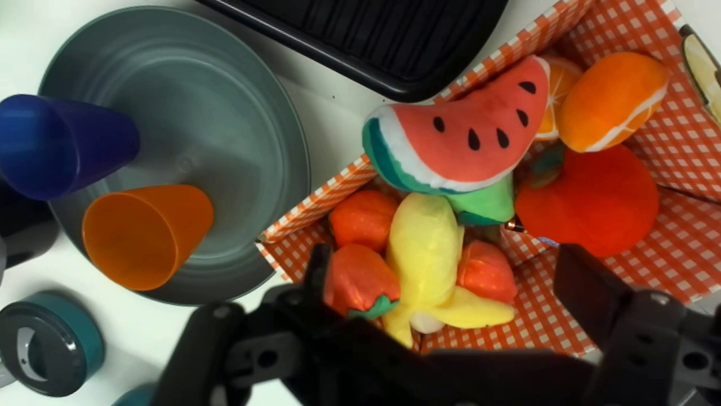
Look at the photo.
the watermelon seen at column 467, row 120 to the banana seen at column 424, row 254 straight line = 104 mm
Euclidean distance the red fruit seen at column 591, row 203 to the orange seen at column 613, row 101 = 60 mm
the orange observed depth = 217 mm
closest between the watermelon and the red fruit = the watermelon
